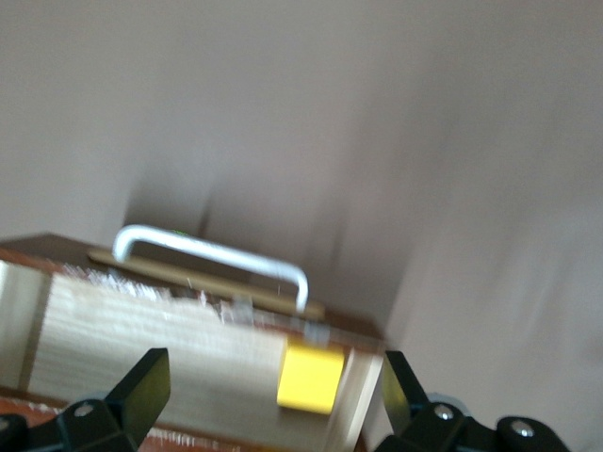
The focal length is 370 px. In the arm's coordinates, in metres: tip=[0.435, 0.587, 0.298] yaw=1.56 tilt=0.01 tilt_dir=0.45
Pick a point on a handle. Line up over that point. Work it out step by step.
Handle: at (281, 270)
Spot straight below the gripper: (288, 274)
Error right in the picture ≈ -0.007 m
Error up in the picture ≈ 0.004 m
Picture right, in the arm's axes = (cos(yaw), sin(yaw)) = (cos(1.56), sin(1.56)) = (0.011, 1.000)
Picture up, in the arm's axes = (-sin(yaw), cos(yaw)) = (-1.000, 0.011)
Move = error right × picture right + error up × picture up = -0.007 × (0.011, 1.000) + 0.004 × (-1.000, 0.011) = (-0.004, -0.007) m
New position = tip + move = (0.435, 0.587) + (-0.004, -0.007) = (0.431, 0.580) m
Distance to move = √((-0.004)² + (-0.007)²) = 0.008 m
Lined up already (within 0.02 m)? 0.008 < 0.02, so yes
